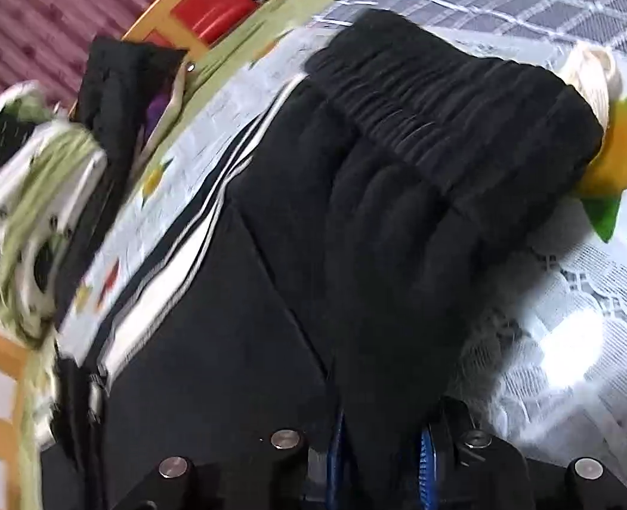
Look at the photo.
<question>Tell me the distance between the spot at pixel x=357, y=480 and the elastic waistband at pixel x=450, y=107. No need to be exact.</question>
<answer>4in</answer>
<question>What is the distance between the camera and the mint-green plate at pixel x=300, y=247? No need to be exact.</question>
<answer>not in the image</answer>
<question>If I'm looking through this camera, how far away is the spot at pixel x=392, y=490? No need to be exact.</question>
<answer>3in</answer>
